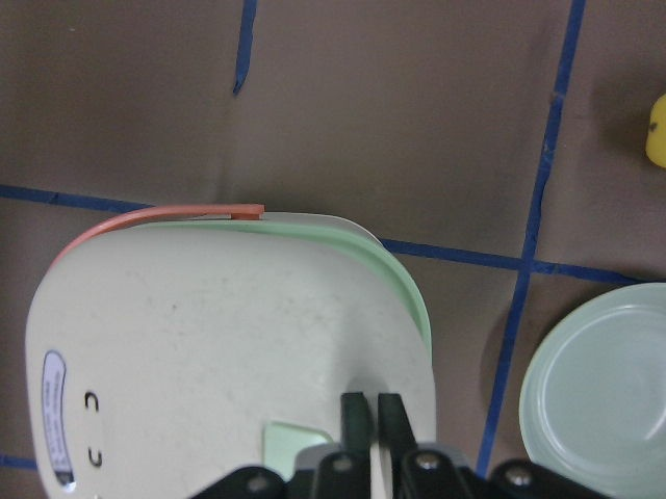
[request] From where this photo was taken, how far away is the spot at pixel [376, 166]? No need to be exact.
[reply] The camera is 382 mm from the spot at pixel [376, 166].
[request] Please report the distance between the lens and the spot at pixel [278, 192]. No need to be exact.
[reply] Around 386 mm.
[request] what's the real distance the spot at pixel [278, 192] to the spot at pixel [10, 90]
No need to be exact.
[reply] It comes to 224 mm.
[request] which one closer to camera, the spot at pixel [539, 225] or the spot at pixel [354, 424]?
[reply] The spot at pixel [354, 424] is closer to the camera.
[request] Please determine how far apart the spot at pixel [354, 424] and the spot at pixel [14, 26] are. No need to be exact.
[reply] Straight line: 409 mm.
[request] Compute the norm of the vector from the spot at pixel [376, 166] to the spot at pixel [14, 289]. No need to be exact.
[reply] Just about 316 mm.
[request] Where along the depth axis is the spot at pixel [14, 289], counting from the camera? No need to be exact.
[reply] About 397 mm.
